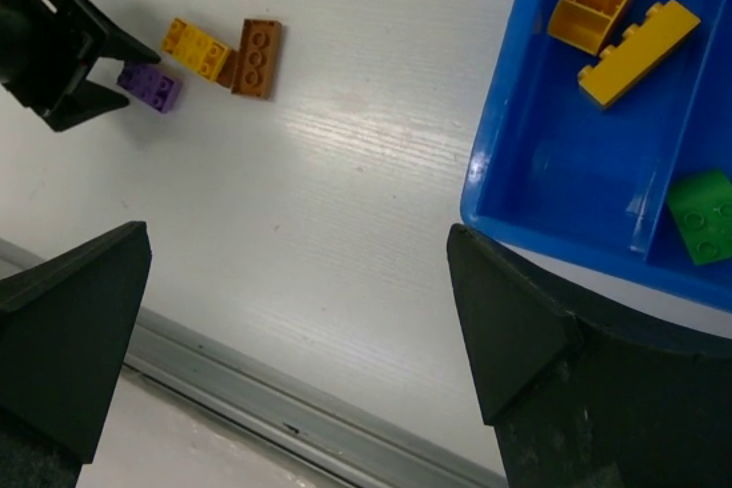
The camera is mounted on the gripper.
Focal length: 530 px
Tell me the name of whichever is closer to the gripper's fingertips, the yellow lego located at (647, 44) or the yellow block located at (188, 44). yellow lego
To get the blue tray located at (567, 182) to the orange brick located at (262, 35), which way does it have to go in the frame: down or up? up
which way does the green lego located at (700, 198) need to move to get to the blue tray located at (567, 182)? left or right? left
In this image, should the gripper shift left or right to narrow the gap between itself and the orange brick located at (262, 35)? left
